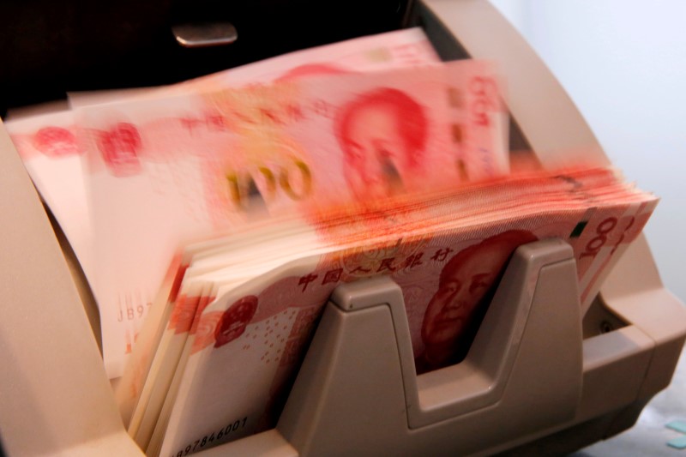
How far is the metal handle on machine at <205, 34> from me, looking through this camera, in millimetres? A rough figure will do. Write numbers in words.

Four hundred fifty-one millimetres.

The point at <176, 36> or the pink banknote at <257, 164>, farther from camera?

The point at <176, 36>.

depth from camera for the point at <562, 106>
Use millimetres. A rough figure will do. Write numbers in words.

Four hundred sixty-three millimetres.

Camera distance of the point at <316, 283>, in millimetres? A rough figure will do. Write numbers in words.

Three hundred forty-four millimetres.

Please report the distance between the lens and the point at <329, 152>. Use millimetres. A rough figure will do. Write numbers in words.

Three hundred ninety millimetres.

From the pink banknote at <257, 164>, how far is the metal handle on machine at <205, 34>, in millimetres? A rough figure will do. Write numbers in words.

Ninety-five millimetres.

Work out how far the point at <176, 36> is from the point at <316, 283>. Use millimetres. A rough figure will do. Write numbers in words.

One hundred fifty-two millimetres.

